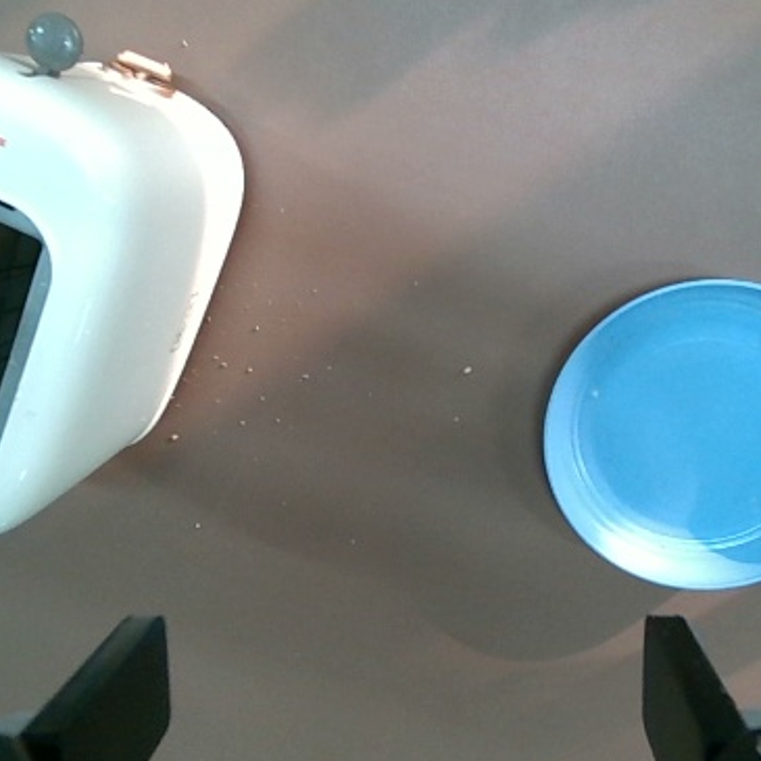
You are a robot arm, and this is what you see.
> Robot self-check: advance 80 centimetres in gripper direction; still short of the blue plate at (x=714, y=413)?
no
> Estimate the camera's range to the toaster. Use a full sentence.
The camera is separated from the toaster by 33.2 centimetres.
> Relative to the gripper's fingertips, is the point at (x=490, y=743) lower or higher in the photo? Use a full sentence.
In the photo, the point at (x=490, y=743) appears lower than the gripper's fingertips.
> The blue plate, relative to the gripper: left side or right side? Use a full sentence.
To grasp the blue plate, the jaws have to slide right.
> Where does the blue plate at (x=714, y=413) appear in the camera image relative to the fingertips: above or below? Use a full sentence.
In the camera image, the blue plate at (x=714, y=413) is above the fingertips.
